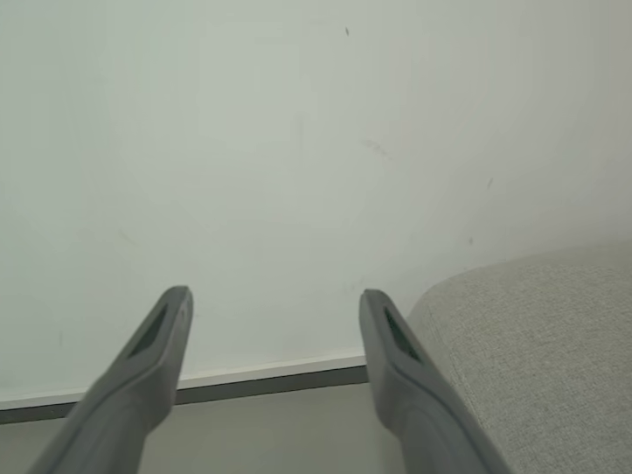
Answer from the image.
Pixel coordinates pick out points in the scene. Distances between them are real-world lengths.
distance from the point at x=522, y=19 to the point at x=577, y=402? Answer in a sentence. Taking depth into account, the point at x=522, y=19 and the point at x=577, y=402 are 0.505 metres apart.
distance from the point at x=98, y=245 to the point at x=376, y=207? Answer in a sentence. Taking depth into account, the point at x=98, y=245 and the point at x=376, y=207 are 0.470 metres apart.
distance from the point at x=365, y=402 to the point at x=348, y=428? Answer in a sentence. Taking depth into account, the point at x=365, y=402 and the point at x=348, y=428 are 0.066 metres apart.
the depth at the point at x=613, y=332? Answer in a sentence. The depth of the point at x=613, y=332 is 0.319 metres.
